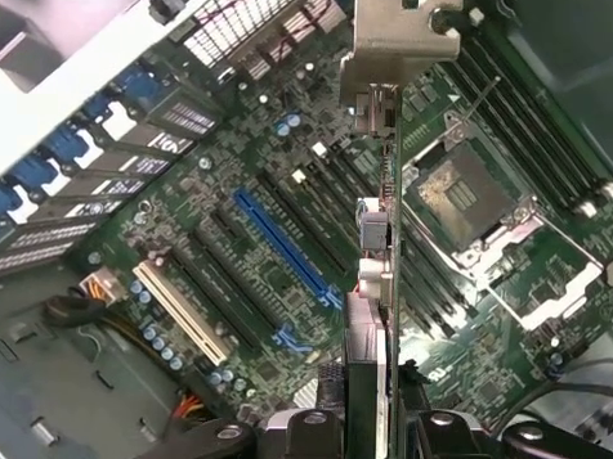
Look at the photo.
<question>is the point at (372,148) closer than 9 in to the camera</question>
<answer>no</answer>
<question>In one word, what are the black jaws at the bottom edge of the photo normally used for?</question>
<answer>Gripping</answer>
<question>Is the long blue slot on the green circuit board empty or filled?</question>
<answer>It is empty</answer>
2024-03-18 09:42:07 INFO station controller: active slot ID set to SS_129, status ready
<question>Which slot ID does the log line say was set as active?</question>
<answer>The active slot ID was set to SS_129.</answer>
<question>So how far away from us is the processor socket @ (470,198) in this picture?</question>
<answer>approx. 13 in</answer>
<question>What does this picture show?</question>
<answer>A gripper holds an expansion card, seen edge-on, above a green computer motherboard inside an open case.</answer>
